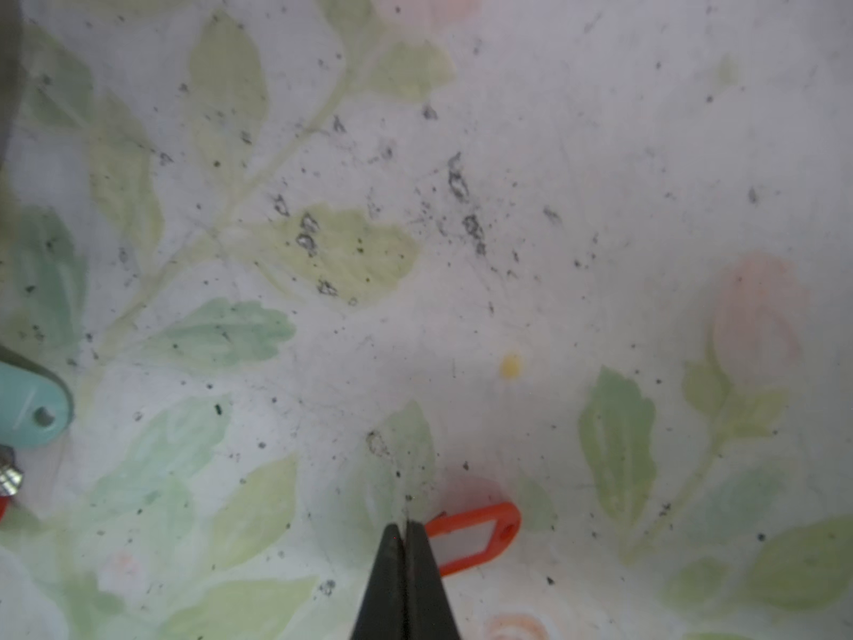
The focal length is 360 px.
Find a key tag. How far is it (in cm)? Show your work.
Location: (468, 536)
Edge pixels: (469, 511), (485, 561)
Size in the image = √((485 - 469)² + (561 - 511)²) = 52 px
Real size ≈ 1.9 cm
Distance from the camera = focal length · real size / size in the image = 360 · 1.9 / 52 = 13.2 cm
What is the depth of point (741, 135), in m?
0.12
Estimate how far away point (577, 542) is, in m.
0.13
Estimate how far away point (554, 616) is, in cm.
12.9
